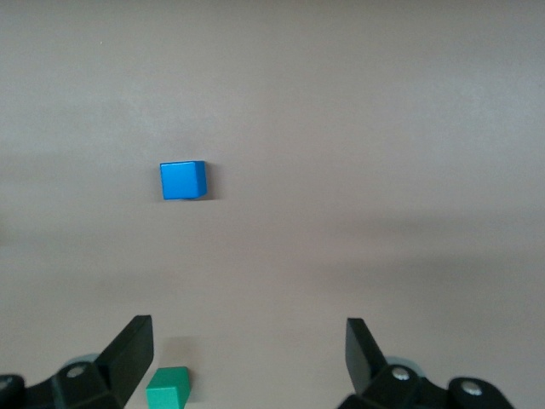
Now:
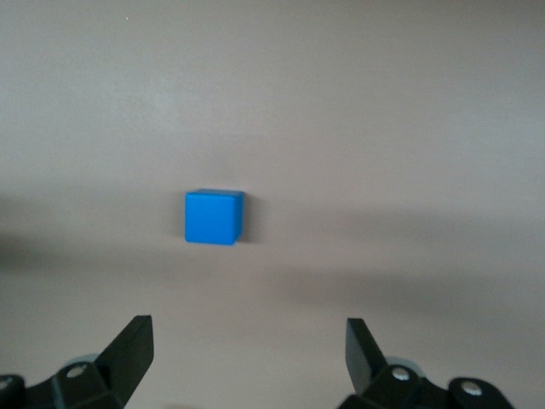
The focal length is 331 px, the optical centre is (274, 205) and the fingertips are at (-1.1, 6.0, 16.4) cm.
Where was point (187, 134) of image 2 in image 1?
[156, 122]
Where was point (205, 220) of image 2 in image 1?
[177, 181]
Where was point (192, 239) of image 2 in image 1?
[169, 196]
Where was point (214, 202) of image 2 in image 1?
[181, 167]
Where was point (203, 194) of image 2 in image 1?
[173, 163]
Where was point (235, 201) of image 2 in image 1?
[198, 165]
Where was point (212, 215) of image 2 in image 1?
[181, 177]
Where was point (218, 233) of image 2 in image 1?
[187, 189]
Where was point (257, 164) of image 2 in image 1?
[213, 138]
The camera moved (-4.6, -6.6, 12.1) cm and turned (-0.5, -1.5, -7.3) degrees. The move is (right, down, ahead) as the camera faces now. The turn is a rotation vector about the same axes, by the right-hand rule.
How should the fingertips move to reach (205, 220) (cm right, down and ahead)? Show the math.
Match in image 1: (177, 181)
Lens distortion: small
Without the rotation = (177, 181) rotated by (0.5, 1.5, 7.3) degrees = (190, 167)
Disparity in y = 167 - 220 = -53 px
Pixels from centre = 167 - 205 = -38 px
Depth = (focal length · move down - pixels from centre · move ahead) / disparity = (331 · (-6.6) - (-38) · 12.1) / (-53) = (-2184.6 - (-459.8)) / (-53) = -1724.8 / (-53) = 32.5 cm
Right of the camera = (x - centre x) · depth / focal length = (205 - 274) · 32.5 / 331 = -6.8 cm
Down from the camera = (y - centre y) · depth / focal length = (220 - 205) · 32.5 / 331 = 1.5 cm
Offset = (right, down, depth) - fingertips = (-6.8, 1.5, 32.5) - (-1.1, 6.0, 16.4) = (-5.7, -4.5, 16.1) cm
Would closing now pinch that exact spot? no
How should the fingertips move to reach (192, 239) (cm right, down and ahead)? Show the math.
Match in image 1: (169, 196)
Lens distortion: small
Without the rotation = (169, 196) rotated by (0.5, 1.5, 7.3) degrees = (181, 181)
Disparity in y = 181 - 239 = -58 px
Pixels from centre = 181 - 205 = -24 px
Depth = (focal length · move down - pixels from centre · move ahead) / disparity = (331 · (-6.6) - (-24) · 12.1) / (-58) = (-2184.6 - (-290.4)) / (-58) = -1894.2 / (-58) = 32.7 cm
Right of the camera = (x - centre x) · depth / focal length = (192 - 274) · 32.7 / 331 = -8.1 cm
Down from the camera = (y - centre y) · depth / focal length = (239 - 205) · 32.7 / 331 = 3.4 cm
Offset = (right, down, depth) - fingertips = (-8.1, 3.4, 32.7) - (-1.1, 6.0, 16.4) = (-7.0, -2.6, 16.3) cm
Would closing now pinch that exact spot? no
